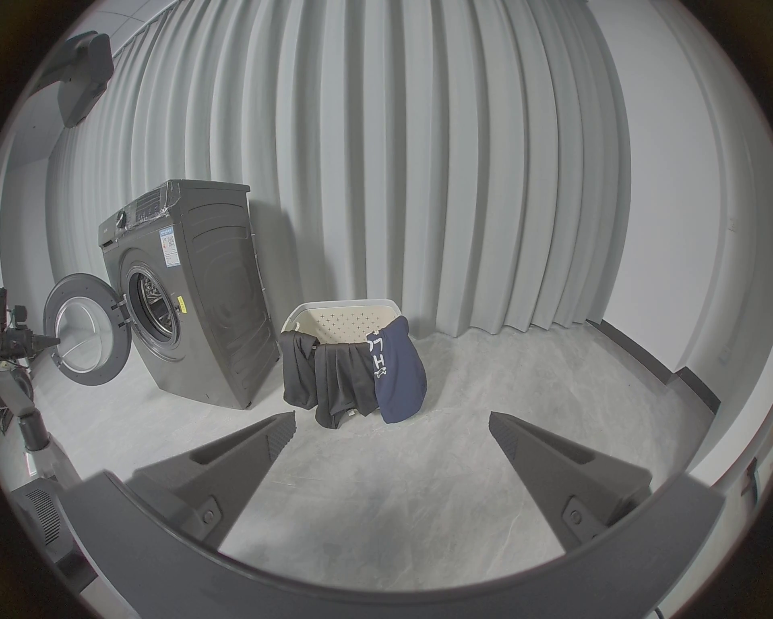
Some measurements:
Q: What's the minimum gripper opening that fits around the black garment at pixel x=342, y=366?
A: Somewhere near 17.2 cm.
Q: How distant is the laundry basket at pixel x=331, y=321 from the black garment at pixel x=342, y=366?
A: roughly 27.7 cm
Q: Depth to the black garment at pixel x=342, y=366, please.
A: Estimated at 59.4 cm.
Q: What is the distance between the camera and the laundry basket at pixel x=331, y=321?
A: Roughly 82.7 cm from the viewpoint.
